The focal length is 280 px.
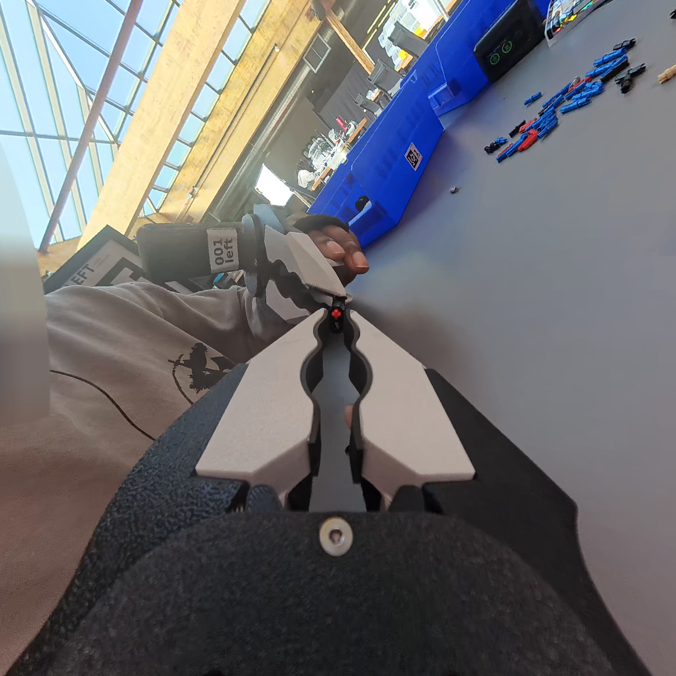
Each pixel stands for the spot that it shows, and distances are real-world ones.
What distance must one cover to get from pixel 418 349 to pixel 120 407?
271 millimetres

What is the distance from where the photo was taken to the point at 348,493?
0.188 meters

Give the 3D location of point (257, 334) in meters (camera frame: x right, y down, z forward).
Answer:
(-0.118, -0.005, 0.415)

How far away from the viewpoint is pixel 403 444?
0.070 metres

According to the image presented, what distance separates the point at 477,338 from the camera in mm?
178

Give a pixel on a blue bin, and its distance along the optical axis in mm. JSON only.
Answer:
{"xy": [395, 161], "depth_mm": 426}

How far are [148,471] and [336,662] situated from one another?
51 millimetres

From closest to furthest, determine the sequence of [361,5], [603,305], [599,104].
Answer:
1. [603,305]
2. [599,104]
3. [361,5]

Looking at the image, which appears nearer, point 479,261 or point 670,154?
point 670,154

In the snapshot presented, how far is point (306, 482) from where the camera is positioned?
0.722 ft

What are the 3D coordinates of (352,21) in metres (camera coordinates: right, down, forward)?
(0.255, -5.391, 4.828)

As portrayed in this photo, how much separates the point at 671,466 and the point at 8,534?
1.079 feet

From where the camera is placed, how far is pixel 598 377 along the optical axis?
0.117 metres

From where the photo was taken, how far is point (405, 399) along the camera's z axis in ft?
0.271

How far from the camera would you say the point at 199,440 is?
0.070 metres

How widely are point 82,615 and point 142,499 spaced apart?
0.017 metres

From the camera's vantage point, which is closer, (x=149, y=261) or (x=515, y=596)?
(x=515, y=596)

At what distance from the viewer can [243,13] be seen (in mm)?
4961
